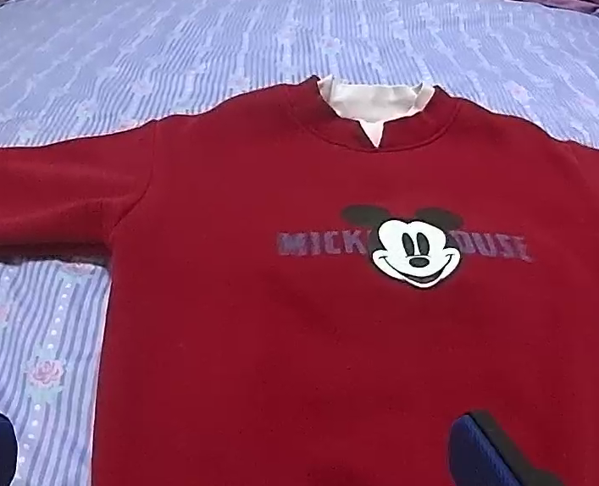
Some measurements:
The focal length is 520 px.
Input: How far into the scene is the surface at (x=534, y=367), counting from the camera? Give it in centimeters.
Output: Around 26.1 centimeters.
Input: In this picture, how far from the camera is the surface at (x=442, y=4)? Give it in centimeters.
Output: Around 76.1 centimeters.
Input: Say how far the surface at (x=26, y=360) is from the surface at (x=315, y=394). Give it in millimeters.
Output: Around 169 millimeters.
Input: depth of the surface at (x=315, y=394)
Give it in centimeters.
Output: Around 25.2 centimeters.
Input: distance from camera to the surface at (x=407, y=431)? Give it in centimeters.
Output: Around 23.8 centimeters.
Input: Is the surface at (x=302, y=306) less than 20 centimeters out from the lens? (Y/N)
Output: N.
